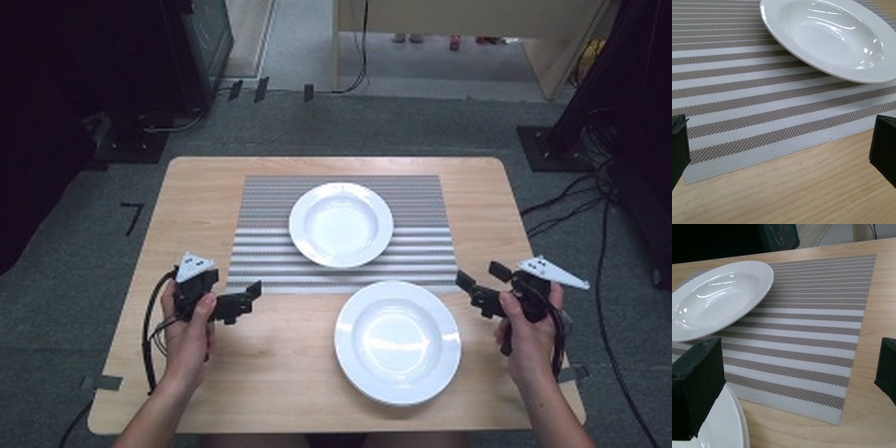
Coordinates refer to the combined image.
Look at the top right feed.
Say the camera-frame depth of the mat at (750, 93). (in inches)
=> 8.4 in.
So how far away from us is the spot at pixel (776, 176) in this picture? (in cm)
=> 17.3 cm.
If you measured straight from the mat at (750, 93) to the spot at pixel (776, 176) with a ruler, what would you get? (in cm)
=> 8.9 cm.
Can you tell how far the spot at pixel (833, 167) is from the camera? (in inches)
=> 7.7 in.
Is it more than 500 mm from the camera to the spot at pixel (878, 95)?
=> Nope.
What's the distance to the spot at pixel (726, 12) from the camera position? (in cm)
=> 28.7 cm.
